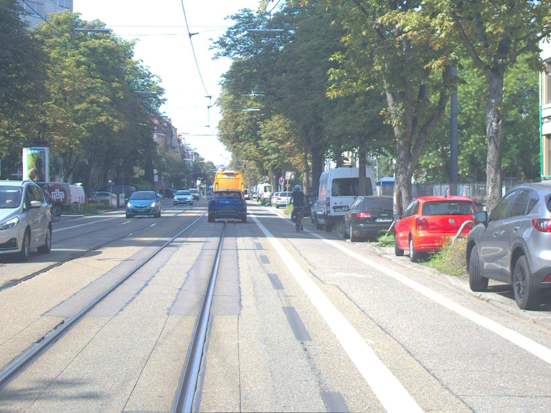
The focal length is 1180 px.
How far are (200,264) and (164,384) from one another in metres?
13.5

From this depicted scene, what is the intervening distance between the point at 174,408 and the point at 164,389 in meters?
0.73

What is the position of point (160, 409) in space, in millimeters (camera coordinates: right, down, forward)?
(-781, 1364, 8000)

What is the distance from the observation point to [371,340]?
11790mm

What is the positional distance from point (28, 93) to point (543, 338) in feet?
152

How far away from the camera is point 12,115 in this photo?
190 feet

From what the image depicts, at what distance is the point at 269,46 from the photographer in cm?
6081

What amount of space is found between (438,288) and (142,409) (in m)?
11.0

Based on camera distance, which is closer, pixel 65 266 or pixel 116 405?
pixel 116 405

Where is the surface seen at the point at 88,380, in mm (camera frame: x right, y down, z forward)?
(-1437, 1330, 9067)

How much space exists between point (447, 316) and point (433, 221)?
1133cm

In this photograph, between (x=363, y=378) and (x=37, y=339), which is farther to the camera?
(x=37, y=339)

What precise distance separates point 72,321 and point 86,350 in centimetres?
237

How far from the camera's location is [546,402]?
8.55m

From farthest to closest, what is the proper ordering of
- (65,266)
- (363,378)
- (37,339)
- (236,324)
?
1. (65,266)
2. (236,324)
3. (37,339)
4. (363,378)

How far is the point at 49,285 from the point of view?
17.3m

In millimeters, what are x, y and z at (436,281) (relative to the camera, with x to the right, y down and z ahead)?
(2743, 1256, 20074)

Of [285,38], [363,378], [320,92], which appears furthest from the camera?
[285,38]

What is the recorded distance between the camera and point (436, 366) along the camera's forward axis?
10.2 meters

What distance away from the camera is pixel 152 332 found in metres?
12.0

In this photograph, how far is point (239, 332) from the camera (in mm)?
12159

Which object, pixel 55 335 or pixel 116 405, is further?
pixel 55 335

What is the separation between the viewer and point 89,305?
1472 cm
